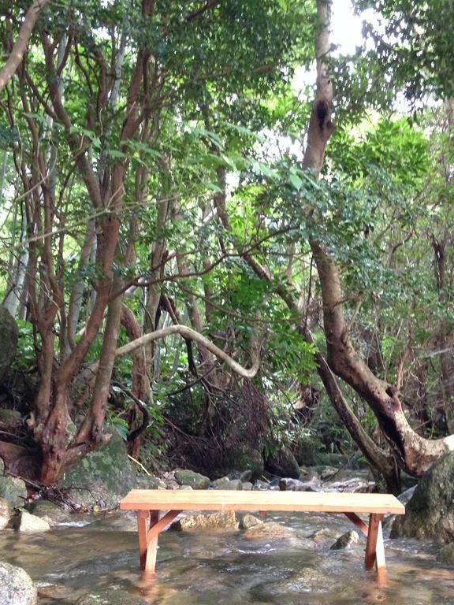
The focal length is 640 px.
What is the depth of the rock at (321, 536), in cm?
596.5
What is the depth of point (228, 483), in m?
8.695
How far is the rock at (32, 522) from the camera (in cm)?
580.5
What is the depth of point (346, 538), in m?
5.543
